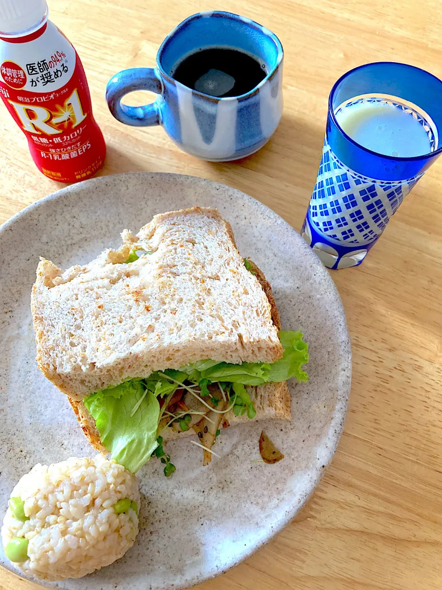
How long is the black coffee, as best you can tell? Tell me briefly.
Roughly 59 millimeters.
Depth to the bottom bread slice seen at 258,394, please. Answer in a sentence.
It's roughly 386 millimeters from the lens.
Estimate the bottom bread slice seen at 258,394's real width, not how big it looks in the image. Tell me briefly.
The bottom bread slice seen at 258,394: about 113 millimeters.
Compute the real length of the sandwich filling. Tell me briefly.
123 millimeters end to end.
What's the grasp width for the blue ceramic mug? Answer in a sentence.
It's about 107 millimeters across.
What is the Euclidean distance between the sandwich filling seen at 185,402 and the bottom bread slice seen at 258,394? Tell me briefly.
43 millimeters or so.
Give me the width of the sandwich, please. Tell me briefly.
Somewhere near 146 millimeters.
